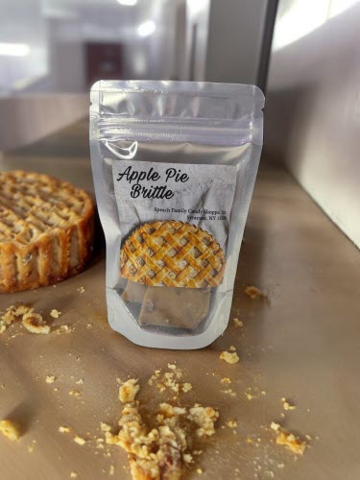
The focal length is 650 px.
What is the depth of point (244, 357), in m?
0.41
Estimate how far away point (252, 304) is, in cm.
46.2
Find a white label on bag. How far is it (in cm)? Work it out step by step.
Location: (175, 195)
Edge pixels: (114, 188), (231, 201)
Size in the image = √((231 − 114)² + (201 − 188)²) = 118 px
Real size ≈ 7.1 cm
Distance from the camera = focal length × real size / size in the image = 650 × 7.1 / 118 = 39.1 cm
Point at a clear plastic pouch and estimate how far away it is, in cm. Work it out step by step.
Location: (173, 202)
Edge pixels: (167, 348), (177, 83)
Size in the image = √((177 − 167)² + (348 − 83)²) = 265 px
Real size ≈ 16.1 cm
Distance from the camera = focal length × real size / size in the image = 650 × 16.1 / 265 = 39.5 cm
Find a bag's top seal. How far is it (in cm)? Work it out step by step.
Location: (180, 108)
Edge pixels: (92, 105), (261, 114)
Size in the image = √((261 − 92)² + (114 − 105)²) = 169 px
Real size ≈ 10.0 cm
Distance from the camera = focal length × real size / size in the image = 650 × 10.0 / 169 = 38.5 cm
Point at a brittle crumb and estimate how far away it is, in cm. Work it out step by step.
Location: (288, 440)
Edge pixels: (270, 425), (303, 451)
Size in the image = √((303 − 270)² + (451 − 425)²) = 42 px
Real size ≈ 2.3 cm
Distance from the camera = focal length × real size / size in the image = 650 × 2.3 / 42 = 35.6 cm
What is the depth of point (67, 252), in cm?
48.0
